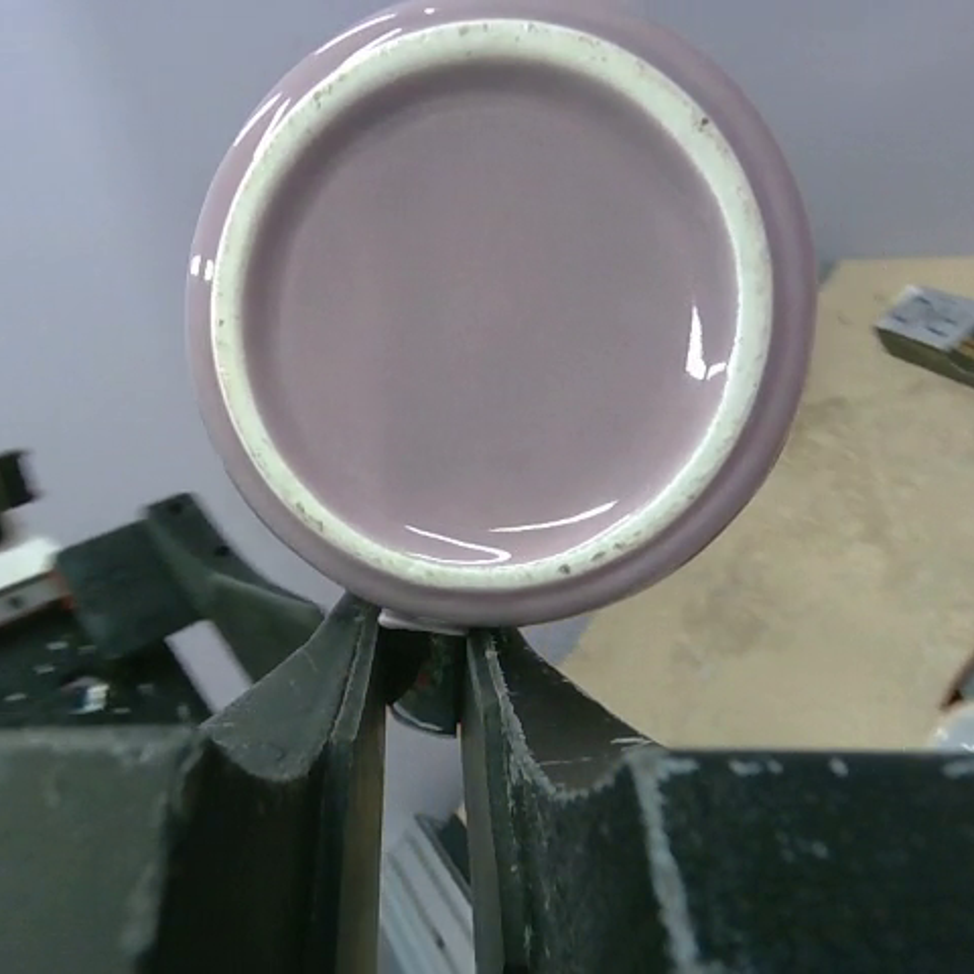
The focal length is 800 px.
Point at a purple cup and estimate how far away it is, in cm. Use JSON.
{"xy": [502, 272], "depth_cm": 10.2}
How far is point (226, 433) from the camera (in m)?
0.106
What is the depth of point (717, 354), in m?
0.100
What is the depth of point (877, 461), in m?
0.668
